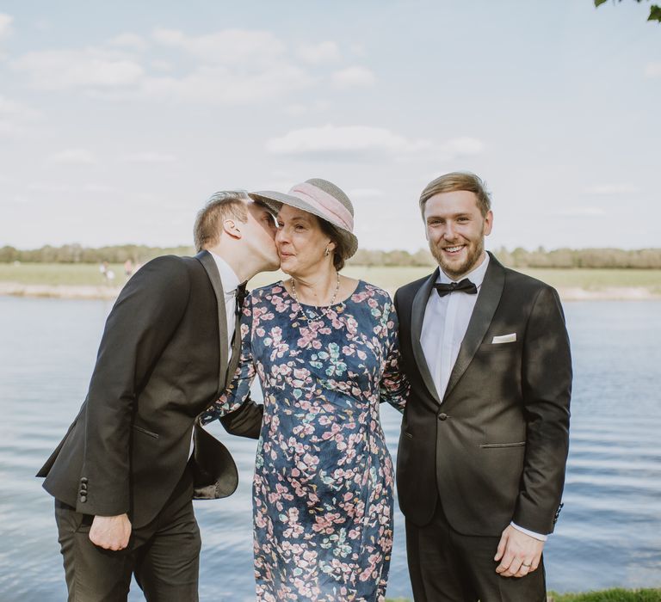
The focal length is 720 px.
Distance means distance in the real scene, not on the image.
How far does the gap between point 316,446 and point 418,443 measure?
0.49 metres

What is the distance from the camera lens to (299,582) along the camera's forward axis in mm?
3082

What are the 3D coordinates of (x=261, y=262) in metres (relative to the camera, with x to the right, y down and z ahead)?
(-0.32, -0.17, 3.27)

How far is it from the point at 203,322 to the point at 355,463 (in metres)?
0.89

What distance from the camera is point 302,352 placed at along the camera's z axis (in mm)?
3133

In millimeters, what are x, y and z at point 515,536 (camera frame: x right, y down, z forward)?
(764, 975, 2975)

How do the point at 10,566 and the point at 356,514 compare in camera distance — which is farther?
the point at 10,566

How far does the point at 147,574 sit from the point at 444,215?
82.9 inches

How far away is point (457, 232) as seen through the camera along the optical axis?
3209mm

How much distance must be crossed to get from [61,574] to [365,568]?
4009 mm

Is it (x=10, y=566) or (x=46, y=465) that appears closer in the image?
(x=46, y=465)

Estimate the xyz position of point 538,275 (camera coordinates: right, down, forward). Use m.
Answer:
(18.07, -2.21, 62.47)

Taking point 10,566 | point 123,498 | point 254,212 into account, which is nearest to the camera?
point 123,498

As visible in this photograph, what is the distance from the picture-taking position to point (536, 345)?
299 centimetres

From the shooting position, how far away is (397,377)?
351 cm

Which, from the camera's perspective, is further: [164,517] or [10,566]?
[10,566]

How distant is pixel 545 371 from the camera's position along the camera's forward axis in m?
2.95

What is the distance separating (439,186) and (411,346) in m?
0.74

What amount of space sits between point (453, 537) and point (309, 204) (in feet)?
5.22

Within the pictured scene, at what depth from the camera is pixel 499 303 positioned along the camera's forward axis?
3.13 meters

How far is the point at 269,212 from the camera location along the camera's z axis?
130 inches

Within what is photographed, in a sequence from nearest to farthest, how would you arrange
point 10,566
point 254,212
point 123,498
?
1. point 123,498
2. point 254,212
3. point 10,566

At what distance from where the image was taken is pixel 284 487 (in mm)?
3098
